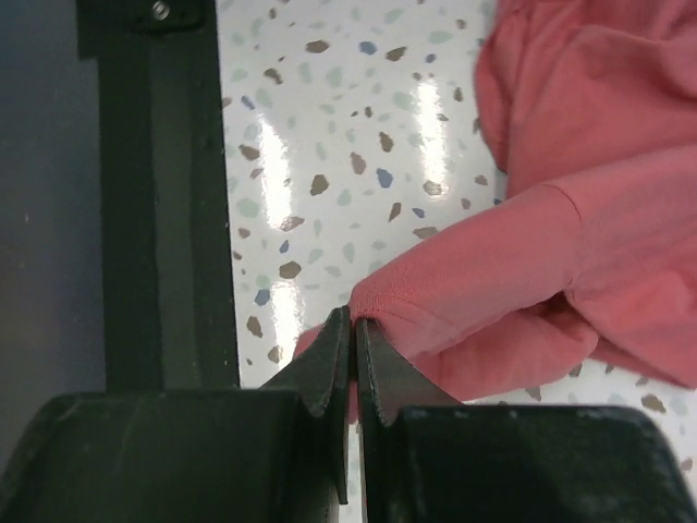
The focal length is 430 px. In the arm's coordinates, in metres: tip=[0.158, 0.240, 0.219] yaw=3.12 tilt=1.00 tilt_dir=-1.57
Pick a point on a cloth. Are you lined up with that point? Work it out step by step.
Cloth: at (586, 185)
Spot straight below the gripper: (362, 321)
Gap right in the picture ≈ 0.118 m
Gap up in the picture ≈ 0.069 m
Picture right, in the arm's axes = (cos(yaw), sin(yaw)) = (cos(3.12), sin(3.12)) = (-1.000, 0.022)
Picture up, in the arm's axes = (-sin(yaw), cos(yaw)) = (-0.022, -1.000)
Move = gap right × picture right + gap up × picture up = 0.118 × (-1.000, 0.022) + 0.069 × (-0.022, -1.000) = (-0.120, -0.066) m
Goal = tip + move = (0.158, 0.240) + (-0.120, -0.066) = (0.038, 0.174) m
Length of the move = √((-0.120)² + (-0.066)²) = 0.137 m
Lined up (within 0.02 m)? 0.137 ≥ 0.02, so no
